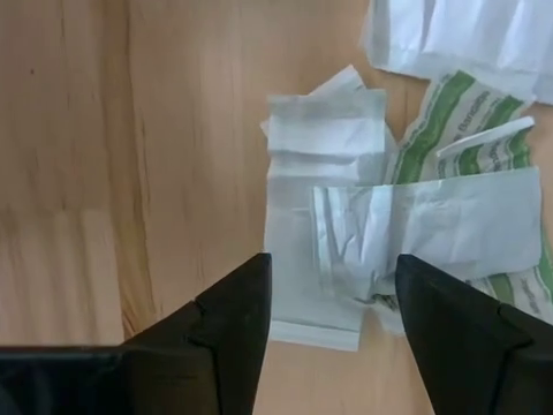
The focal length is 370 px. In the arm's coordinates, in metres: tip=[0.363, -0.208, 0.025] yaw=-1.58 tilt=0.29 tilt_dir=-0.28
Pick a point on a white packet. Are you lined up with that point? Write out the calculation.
White packet: pixel (327, 259)
Going straight down, the gripper lands at: (334, 272)
Error right in the image ≈ -0.002 m
Error up in the image ≈ 0.004 m
Image right, in the arm's axes = (cos(yaw), sin(yaw)) = (cos(-1.58), sin(-1.58)) = (-0.009, -1.000)
Image up, in the arm's axes = (-sin(yaw), cos(yaw)) = (1.000, -0.009)
Move = error right × image right + error up × image up = -0.002 × (-0.009, -1.000) + 0.004 × (1.000, -0.009) = (0.004, 0.002) m
New position = tip + move = (0.363, -0.208) + (0.004, 0.002) = (0.367, -0.206) m
Length of the move = √(0.004² + 0.002²) = 0.004 m
Lined up (within 0.02 m)? 0.004 < 0.02, so yes
